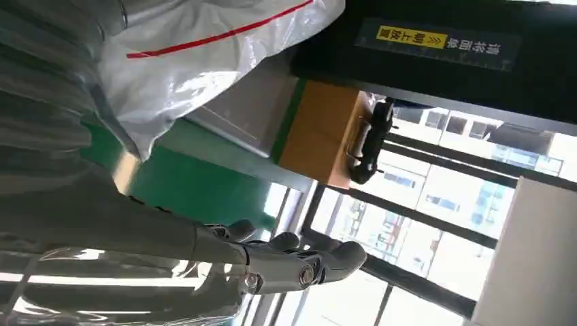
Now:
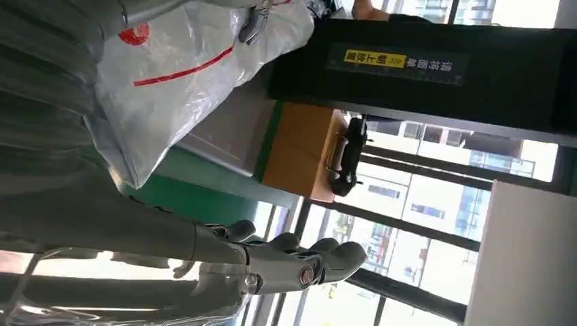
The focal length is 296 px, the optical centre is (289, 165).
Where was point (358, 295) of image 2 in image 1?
[366, 280]
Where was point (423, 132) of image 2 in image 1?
[447, 122]
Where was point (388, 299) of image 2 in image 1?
[394, 288]
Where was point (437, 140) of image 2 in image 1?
[460, 132]
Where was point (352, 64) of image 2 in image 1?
[385, 42]
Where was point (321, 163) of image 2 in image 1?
[341, 148]
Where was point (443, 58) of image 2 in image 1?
[491, 39]
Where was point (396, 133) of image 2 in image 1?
[417, 121]
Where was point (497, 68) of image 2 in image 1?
[554, 54]
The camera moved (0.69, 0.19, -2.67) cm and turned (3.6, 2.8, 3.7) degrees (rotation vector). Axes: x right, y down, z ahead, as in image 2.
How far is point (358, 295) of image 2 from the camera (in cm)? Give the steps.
In image 1: (366, 280)
Lens distortion: small
With the camera's turn undone = (366, 280) rotated by (-3.6, -2.8, -3.7) degrees = (360, 296)
Parallax in x = 360 - 358 = 2 px, too small to triangulate
Depth ≈ 286.6 cm
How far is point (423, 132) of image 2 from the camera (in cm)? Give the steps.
In image 1: (447, 122)
Lens distortion: small
With the camera's turn undone = (447, 122) rotated by (-3.6, -2.8, -3.7) degrees = (425, 132)
Parallax in x = 425 - 423 = 2 px, too small to triangulate
Depth ≈ 331.3 cm
